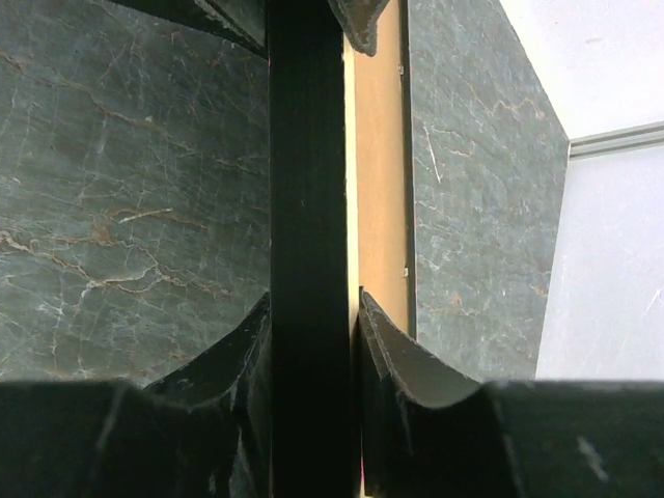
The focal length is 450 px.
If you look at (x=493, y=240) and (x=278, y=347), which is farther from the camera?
(x=493, y=240)

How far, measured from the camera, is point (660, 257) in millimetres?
679

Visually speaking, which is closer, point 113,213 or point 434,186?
point 113,213

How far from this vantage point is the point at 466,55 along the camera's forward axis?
1.837 ft

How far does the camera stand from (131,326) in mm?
258

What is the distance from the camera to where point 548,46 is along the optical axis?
0.705 m

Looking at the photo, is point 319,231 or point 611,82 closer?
point 319,231

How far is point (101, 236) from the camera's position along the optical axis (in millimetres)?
249

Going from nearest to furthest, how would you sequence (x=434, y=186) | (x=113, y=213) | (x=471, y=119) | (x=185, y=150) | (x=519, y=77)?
(x=113, y=213) < (x=185, y=150) < (x=434, y=186) < (x=471, y=119) < (x=519, y=77)

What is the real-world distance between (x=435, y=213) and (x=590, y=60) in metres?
0.442

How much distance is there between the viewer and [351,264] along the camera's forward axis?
111mm

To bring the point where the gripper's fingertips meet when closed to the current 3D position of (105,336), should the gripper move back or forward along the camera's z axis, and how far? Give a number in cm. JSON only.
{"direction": "forward", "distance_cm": 9.8}

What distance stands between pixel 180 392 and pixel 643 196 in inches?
34.16

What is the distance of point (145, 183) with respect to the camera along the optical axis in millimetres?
268

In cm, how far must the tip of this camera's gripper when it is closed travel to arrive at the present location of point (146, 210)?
16.5

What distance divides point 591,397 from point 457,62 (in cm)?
57.5

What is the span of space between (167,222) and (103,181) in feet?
0.143

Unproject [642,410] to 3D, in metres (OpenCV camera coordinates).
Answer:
(0.023, 0.012, 0.033)

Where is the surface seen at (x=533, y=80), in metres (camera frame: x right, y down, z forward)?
(0.321, -0.269, 0.718)

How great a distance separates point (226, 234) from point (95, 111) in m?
0.108

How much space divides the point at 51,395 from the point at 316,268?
79mm

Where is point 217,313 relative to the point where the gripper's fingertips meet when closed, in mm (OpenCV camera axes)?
(-72, 26, 149)

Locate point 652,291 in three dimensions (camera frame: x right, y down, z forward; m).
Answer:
(0.471, 0.062, 0.664)

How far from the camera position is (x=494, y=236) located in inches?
23.30

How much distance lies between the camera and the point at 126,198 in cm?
25.9

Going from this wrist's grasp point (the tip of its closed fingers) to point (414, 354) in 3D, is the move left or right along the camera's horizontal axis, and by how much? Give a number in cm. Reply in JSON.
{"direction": "right", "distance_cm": 2.1}

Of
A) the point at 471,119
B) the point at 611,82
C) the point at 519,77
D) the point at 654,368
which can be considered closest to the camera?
the point at 471,119
